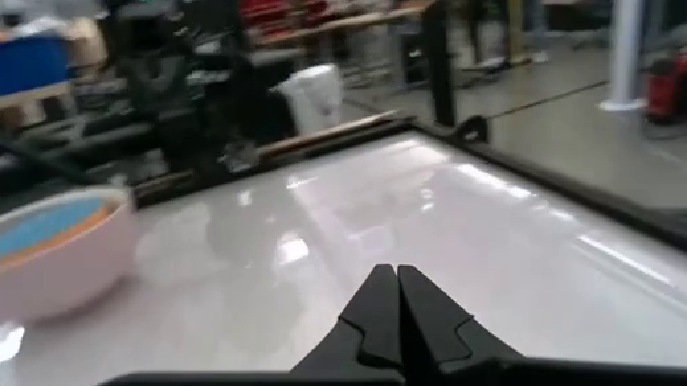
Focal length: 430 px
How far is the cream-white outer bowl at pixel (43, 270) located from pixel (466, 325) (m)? Roughly 0.442 meters
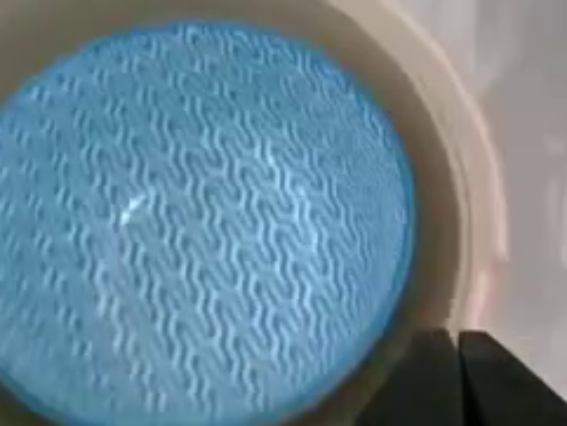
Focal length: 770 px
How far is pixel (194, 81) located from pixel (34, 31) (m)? Roughly 0.063 meters
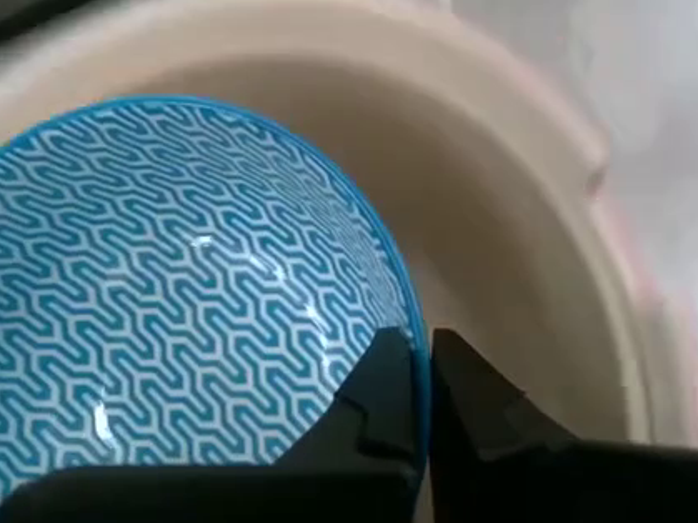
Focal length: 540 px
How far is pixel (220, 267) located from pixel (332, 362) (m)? Roughly 0.036 meters
